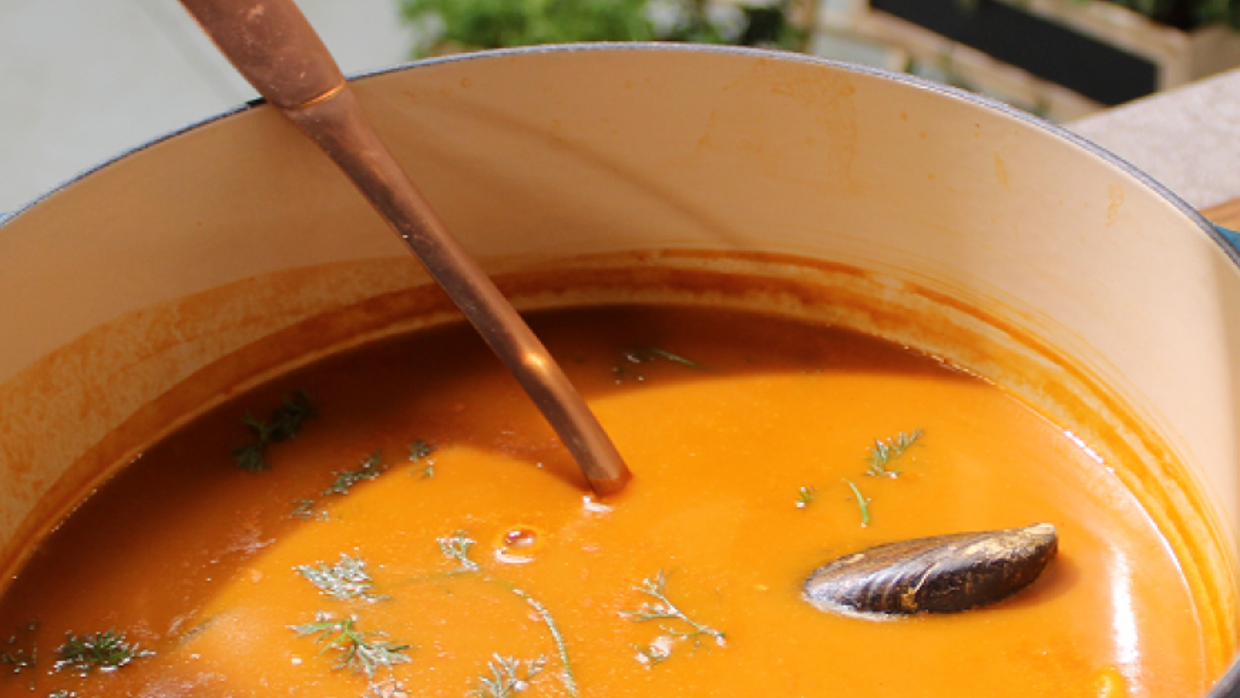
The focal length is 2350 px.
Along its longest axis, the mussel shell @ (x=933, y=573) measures 5.5 centimeters.
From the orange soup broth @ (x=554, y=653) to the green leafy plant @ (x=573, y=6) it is 106.9 centimeters.
